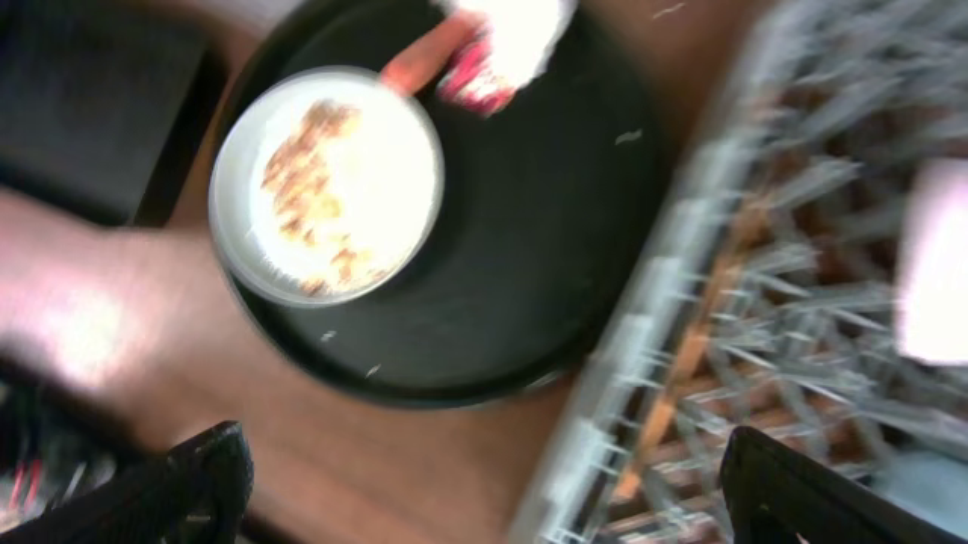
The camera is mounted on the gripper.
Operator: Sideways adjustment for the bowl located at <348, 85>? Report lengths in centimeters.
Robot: 11.1 centimeters to the left.
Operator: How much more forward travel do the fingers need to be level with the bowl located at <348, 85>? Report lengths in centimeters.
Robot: 36.0 centimeters.
